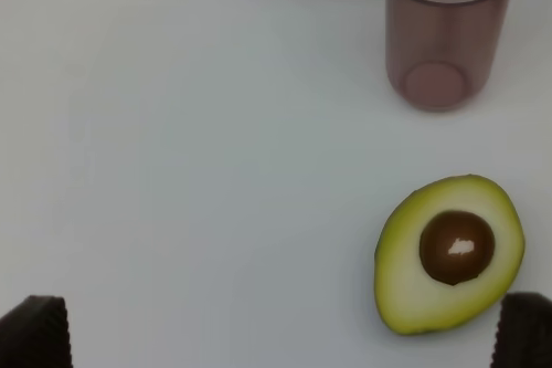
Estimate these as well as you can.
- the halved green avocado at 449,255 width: 0.072 meters
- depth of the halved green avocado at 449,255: 0.289 meters
